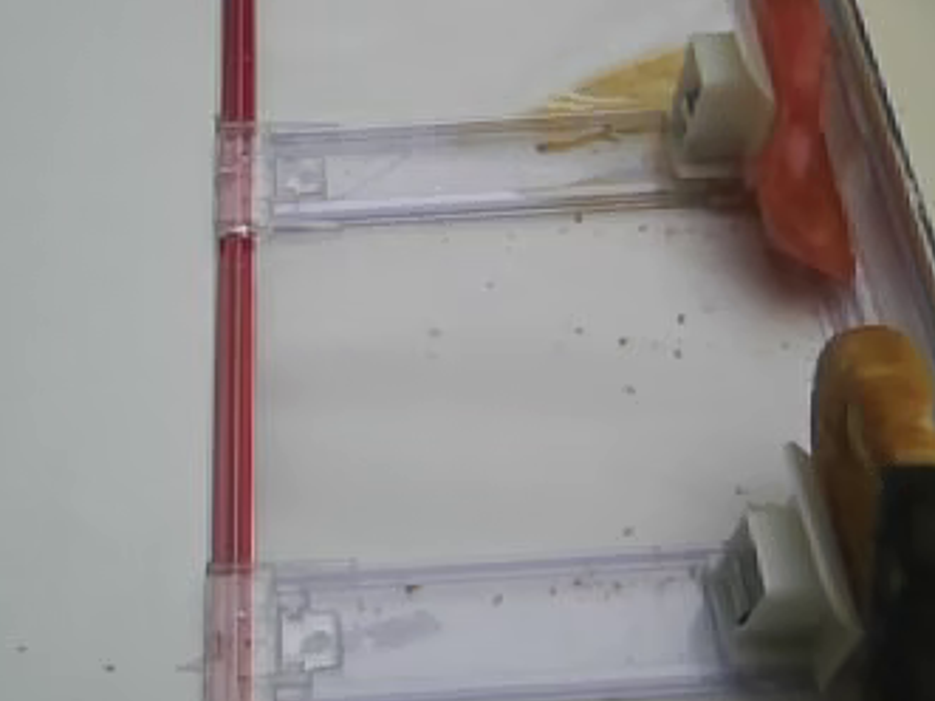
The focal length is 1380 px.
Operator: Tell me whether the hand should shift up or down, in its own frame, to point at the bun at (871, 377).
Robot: down
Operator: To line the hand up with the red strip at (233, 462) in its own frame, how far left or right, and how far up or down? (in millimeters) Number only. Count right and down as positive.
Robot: [-35, 113]
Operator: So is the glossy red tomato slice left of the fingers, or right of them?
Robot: right
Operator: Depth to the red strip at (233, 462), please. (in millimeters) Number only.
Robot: 360
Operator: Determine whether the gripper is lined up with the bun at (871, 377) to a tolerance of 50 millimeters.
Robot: No.
